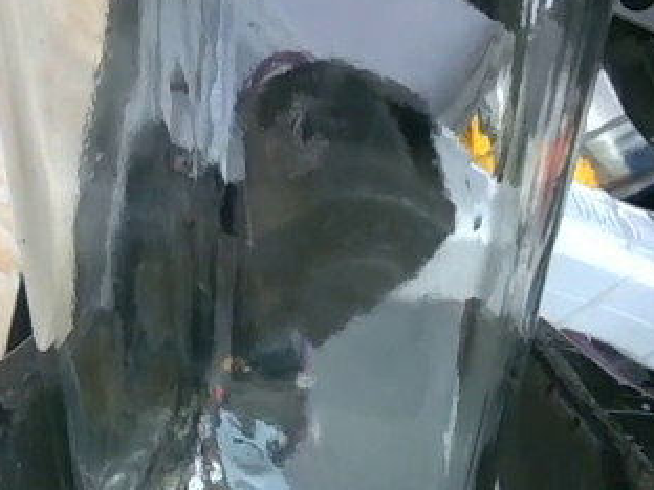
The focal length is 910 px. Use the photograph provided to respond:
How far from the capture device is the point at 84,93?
0.297 feet

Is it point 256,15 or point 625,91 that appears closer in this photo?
point 256,15

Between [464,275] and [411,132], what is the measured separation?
0.019m

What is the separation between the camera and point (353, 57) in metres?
0.088

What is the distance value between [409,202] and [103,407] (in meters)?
0.046

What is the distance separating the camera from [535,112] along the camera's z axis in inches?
3.77

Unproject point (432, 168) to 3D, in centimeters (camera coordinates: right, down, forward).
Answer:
(1.1, -0.8, 9.6)

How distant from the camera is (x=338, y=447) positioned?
0.112 m

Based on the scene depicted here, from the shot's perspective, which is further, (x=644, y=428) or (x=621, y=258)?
(x=621, y=258)

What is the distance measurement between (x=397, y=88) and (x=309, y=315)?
0.028 m

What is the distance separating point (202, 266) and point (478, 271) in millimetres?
31

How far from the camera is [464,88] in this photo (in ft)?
0.301

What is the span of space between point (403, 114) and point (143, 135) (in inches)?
1.05

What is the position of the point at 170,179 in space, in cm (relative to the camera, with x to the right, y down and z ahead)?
(-1.6, -0.7, 9.5)

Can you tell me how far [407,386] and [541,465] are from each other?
0.020 metres

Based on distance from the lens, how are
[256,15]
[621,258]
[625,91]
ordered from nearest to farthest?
[256,15]
[625,91]
[621,258]

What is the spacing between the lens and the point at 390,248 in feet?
0.325

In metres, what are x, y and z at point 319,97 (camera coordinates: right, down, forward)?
(-0.001, -0.015, 0.090)

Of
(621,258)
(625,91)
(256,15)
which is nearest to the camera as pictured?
(256,15)

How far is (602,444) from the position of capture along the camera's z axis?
9.1 centimetres

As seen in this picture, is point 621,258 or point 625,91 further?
point 621,258

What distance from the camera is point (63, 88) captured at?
9.1 centimetres

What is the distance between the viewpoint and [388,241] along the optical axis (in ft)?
0.324
